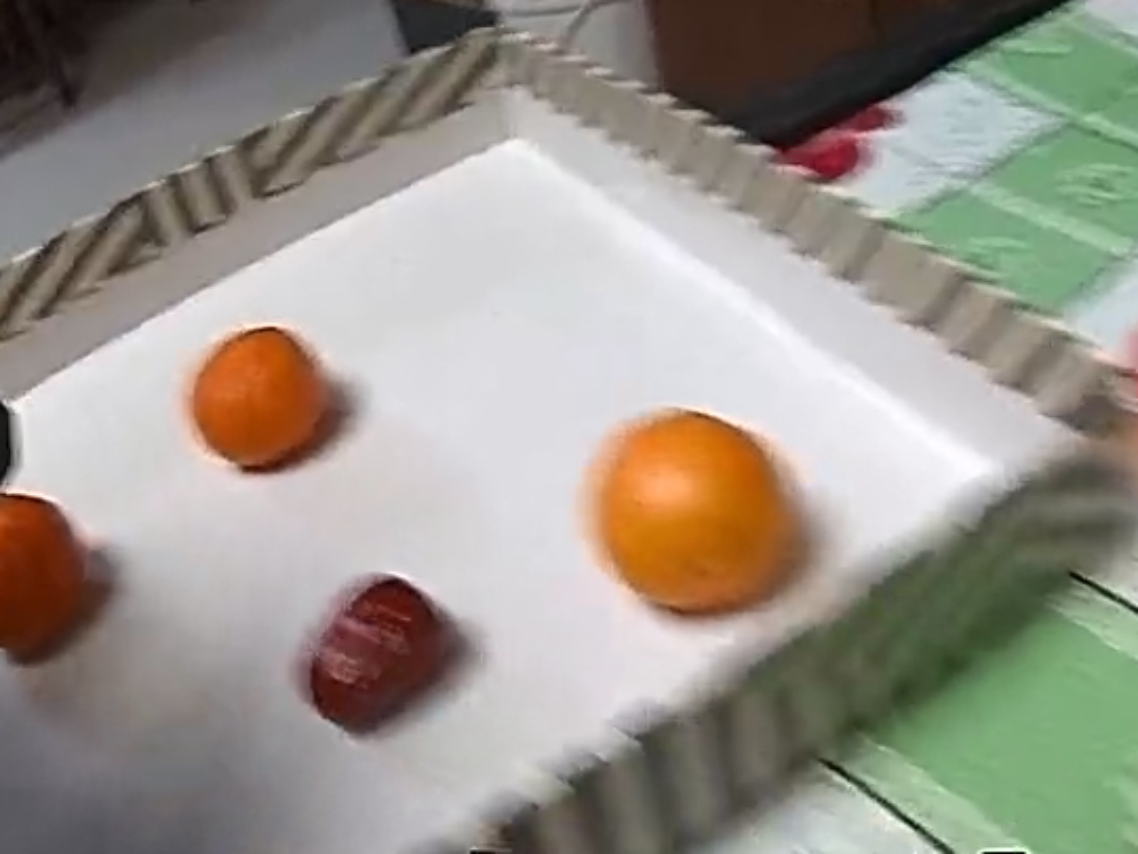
the orange at [696, 517] - width (centimetres) ... 3.3
the orange at [696, 517] range from camera (centimetres) ... 21.2
depth at the red date at [393, 642] (centimetres) ... 21.6
